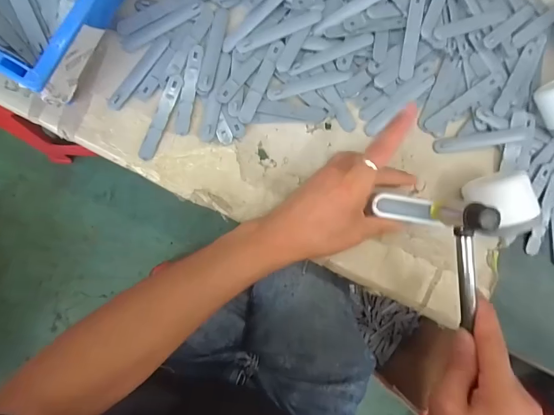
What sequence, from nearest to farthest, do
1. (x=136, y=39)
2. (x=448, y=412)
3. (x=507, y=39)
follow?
1. (x=448, y=412)
2. (x=136, y=39)
3. (x=507, y=39)

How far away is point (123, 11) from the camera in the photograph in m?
0.339

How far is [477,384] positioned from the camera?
0.304 meters

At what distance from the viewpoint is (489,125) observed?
0.394 meters

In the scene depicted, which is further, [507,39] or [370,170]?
[507,39]

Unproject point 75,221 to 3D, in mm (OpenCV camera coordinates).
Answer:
(-589, 39, 984)

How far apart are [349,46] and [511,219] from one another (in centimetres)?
23.7

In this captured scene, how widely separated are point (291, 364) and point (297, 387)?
0.029 meters

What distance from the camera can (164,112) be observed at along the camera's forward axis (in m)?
0.352

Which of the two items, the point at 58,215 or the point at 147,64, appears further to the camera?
the point at 58,215

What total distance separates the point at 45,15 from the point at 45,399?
1.000 ft

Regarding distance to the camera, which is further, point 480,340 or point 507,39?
point 507,39

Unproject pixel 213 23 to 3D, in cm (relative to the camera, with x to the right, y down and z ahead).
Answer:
(-6.8, -19.6, 35.5)

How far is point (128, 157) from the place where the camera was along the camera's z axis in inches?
13.73

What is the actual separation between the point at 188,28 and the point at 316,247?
0.258 m

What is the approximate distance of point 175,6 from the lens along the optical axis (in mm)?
348

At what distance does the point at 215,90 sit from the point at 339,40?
14.3 centimetres

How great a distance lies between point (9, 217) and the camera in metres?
0.954

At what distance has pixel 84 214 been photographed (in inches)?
39.12

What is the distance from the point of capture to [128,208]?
1.023 meters

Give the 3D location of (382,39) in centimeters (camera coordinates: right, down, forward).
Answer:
(11.2, -18.0, 36.8)

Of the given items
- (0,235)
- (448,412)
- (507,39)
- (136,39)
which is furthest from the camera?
(0,235)

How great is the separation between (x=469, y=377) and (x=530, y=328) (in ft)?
0.523
